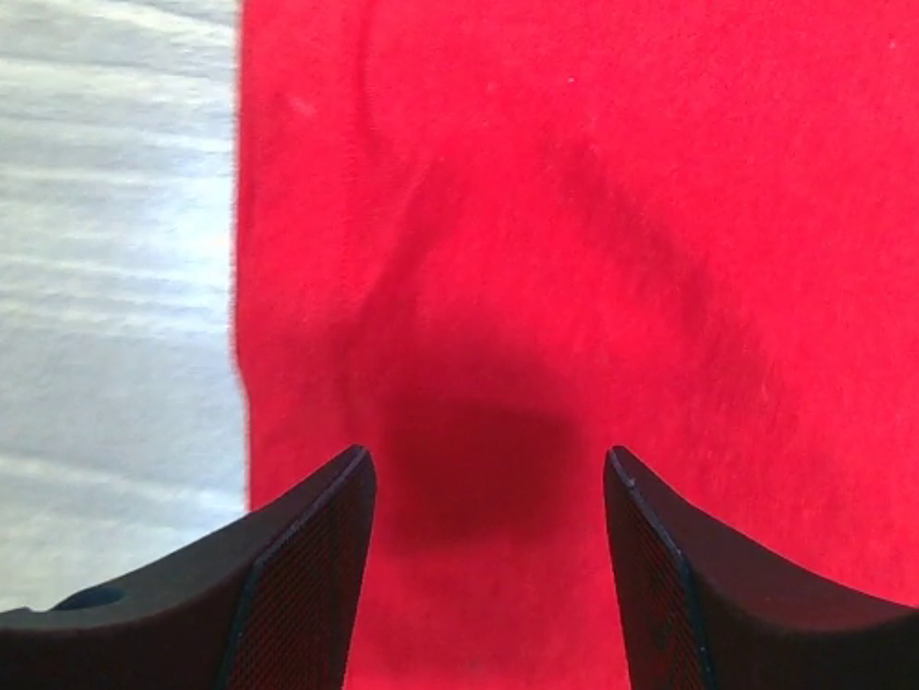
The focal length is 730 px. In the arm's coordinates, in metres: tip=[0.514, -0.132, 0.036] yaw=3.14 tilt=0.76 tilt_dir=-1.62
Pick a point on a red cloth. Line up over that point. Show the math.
Red cloth: pixel (759, 230)
Where the gripper would land: (486, 435)
Gap right in the picture ≈ 0.062 m
Gap up in the picture ≈ 0.046 m
Picture right, in the arm's axes = (cos(yaw), sin(yaw)) = (cos(3.14), sin(3.14)) = (-1.000, 0.002)
Picture up, in the arm's axes = (-sin(yaw), cos(yaw)) = (-0.002, -1.000)
Move = gap right × picture right + gap up × picture up = 0.062 × (-1.000, 0.002) + 0.046 × (-0.002, -1.000) = (-0.062, -0.046) m
New position = tip + move = (0.514, -0.132) + (-0.062, -0.046) = (0.452, -0.178) m
Distance to move = √((-0.062)² + (-0.046)²) = 0.077 m
Lined up before the move (within 0.02 m)? 0.077 ≥ 0.02, so no
